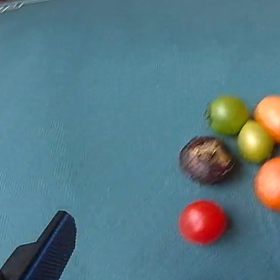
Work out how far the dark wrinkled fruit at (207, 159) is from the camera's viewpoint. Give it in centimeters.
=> Around 20.4 centimeters.
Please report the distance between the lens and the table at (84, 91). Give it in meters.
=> Around 0.287 meters.
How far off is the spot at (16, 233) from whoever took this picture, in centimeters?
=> Around 19.5 centimeters.
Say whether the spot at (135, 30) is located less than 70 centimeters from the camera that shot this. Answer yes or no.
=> Yes.
